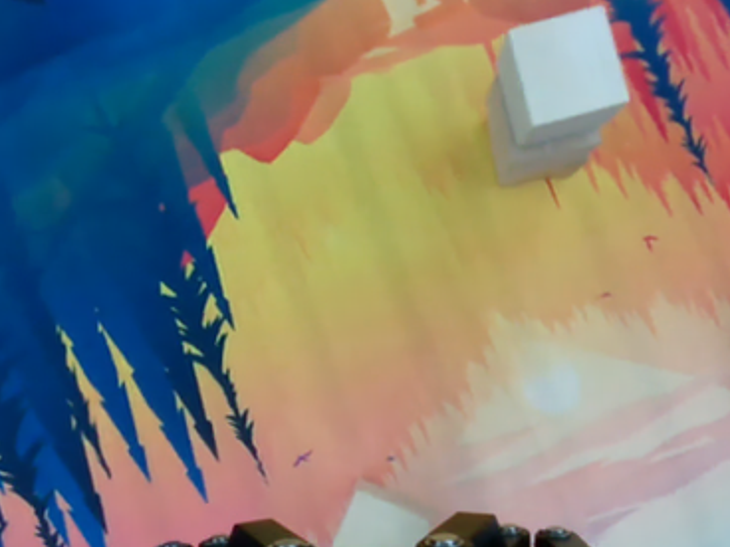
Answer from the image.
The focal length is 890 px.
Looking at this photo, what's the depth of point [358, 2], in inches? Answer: about 14.3 inches
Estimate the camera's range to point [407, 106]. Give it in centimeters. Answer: about 36.1 centimeters
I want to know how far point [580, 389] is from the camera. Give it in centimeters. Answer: about 35.2 centimeters
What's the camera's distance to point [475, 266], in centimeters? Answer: about 35.6 centimeters
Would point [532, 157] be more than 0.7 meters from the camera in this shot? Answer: nope
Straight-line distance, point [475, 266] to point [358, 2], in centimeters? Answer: about 11.6 centimeters
